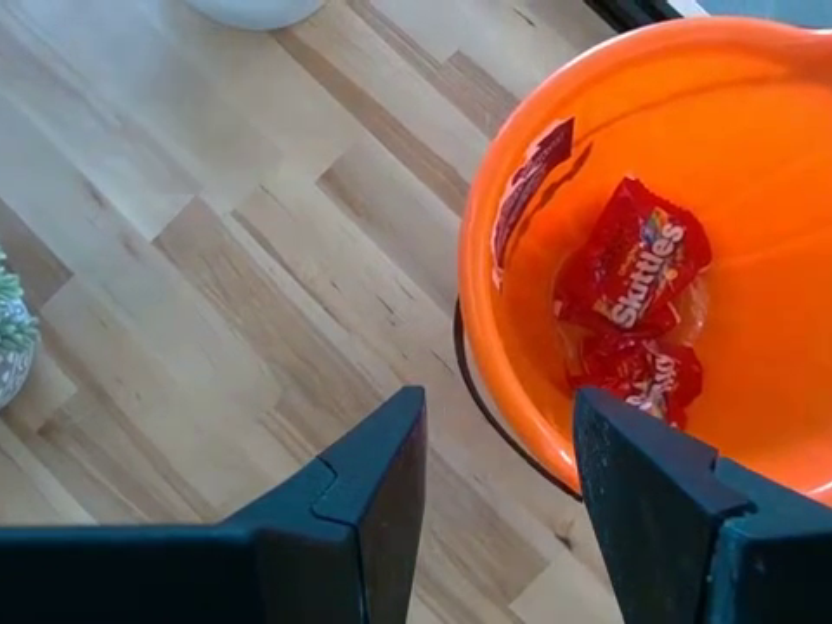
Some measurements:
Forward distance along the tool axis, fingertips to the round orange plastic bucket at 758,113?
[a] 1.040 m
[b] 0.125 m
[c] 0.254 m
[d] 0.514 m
b

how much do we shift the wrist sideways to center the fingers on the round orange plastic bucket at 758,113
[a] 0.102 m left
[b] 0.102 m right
b

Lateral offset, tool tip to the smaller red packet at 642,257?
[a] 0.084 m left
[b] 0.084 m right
b

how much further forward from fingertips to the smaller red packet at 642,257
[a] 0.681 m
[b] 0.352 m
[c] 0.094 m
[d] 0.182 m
d

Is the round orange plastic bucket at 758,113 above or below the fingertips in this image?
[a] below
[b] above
b

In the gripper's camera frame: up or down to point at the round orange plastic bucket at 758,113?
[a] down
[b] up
b

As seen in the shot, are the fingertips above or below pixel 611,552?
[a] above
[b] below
a

